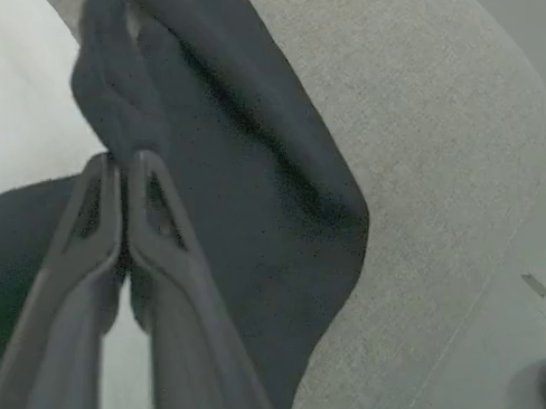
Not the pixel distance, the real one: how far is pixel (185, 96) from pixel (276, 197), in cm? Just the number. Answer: 5.3
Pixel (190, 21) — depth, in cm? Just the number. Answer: 21.3
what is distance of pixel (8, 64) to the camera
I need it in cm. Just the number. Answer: 19.9
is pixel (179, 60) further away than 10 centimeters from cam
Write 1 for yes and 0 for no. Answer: 1
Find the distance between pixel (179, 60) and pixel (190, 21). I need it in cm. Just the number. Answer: 1.6
